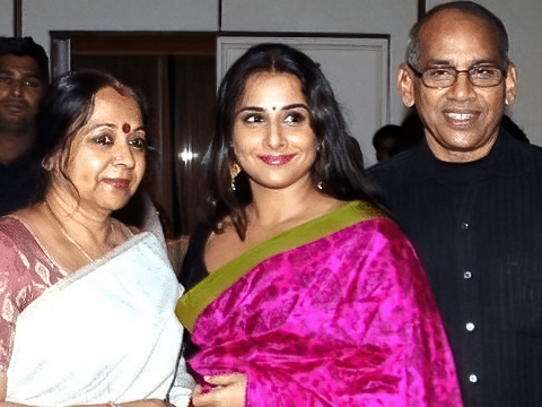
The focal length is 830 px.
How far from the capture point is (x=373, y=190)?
2.19 m

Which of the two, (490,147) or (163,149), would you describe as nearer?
(490,147)

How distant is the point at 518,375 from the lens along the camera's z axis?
2.05 m

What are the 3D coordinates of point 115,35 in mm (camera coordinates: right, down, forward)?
(-1100, -1189, 5909)

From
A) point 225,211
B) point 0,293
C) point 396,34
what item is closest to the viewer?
point 0,293

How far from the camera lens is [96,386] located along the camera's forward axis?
6.75 ft

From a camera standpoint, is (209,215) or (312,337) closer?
(312,337)

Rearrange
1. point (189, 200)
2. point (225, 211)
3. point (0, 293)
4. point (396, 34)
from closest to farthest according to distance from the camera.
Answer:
point (0, 293)
point (225, 211)
point (396, 34)
point (189, 200)

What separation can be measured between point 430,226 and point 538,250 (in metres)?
0.27

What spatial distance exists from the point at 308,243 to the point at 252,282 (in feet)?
0.56

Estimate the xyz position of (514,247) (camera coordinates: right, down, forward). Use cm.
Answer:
(61, 11, 207)

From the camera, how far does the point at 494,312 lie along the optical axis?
2056mm

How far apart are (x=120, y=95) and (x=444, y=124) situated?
0.84 meters

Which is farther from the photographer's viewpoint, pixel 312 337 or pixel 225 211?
pixel 225 211

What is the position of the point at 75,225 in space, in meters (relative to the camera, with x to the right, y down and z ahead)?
(-0.51, 0.06, 2.18)

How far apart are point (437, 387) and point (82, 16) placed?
15.1ft

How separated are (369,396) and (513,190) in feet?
2.11

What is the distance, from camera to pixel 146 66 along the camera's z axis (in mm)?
8427

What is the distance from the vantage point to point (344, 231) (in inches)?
81.2

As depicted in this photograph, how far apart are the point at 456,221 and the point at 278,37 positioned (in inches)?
155

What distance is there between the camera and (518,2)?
19.0ft

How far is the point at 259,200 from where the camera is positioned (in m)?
2.27

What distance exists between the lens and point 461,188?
215 centimetres
